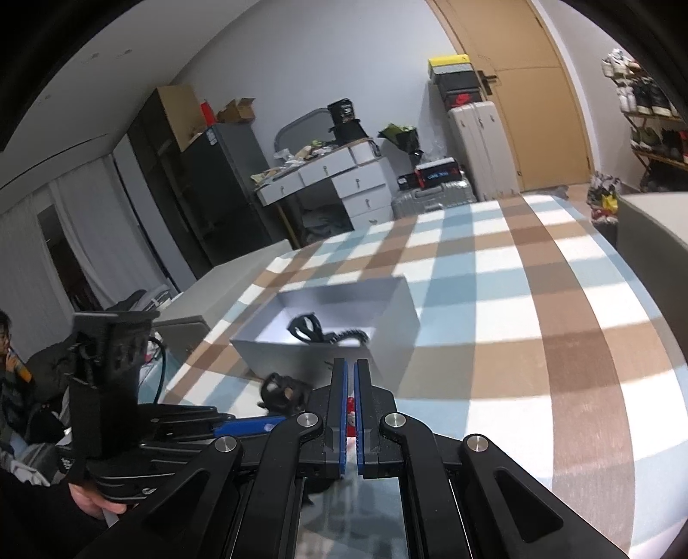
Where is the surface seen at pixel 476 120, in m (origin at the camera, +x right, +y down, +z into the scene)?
(0.714, -1.016, 1.138)

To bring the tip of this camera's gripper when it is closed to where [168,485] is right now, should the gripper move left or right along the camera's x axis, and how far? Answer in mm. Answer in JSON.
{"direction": "left", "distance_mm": 47}

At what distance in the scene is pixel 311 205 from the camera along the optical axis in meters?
2.243

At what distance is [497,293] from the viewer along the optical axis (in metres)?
0.264

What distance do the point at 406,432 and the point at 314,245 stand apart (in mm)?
691

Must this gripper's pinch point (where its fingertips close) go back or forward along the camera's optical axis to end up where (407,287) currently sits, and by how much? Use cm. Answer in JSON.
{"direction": "forward", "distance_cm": 11.8}

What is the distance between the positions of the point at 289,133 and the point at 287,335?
2138 millimetres

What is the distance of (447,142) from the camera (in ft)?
5.496

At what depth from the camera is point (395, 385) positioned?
0.212 metres

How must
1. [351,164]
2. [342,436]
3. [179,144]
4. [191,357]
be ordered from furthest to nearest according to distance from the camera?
1. [179,144]
2. [351,164]
3. [191,357]
4. [342,436]

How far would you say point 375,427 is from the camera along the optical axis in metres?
0.077

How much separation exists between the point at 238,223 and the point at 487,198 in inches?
74.59

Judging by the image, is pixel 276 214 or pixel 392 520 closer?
pixel 392 520

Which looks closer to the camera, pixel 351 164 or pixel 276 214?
pixel 351 164

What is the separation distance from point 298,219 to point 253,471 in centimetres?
227.7

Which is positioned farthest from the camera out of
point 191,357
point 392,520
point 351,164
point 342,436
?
point 351,164

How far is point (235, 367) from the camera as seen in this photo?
35.0cm

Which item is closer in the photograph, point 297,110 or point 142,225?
point 297,110

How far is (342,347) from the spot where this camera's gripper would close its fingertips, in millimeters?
62

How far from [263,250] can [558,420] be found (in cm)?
78.8

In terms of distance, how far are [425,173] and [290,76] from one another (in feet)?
5.069

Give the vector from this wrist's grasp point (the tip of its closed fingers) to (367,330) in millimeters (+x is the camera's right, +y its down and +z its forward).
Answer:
(18, 0, 174)

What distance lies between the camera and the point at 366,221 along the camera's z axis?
1.787 m

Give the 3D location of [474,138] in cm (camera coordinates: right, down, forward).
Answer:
(70.8, -92.2, 120.6)

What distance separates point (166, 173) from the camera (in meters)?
1.963

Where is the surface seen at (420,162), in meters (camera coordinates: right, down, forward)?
(0.454, -0.892, 1.538)

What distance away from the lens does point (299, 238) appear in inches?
86.06
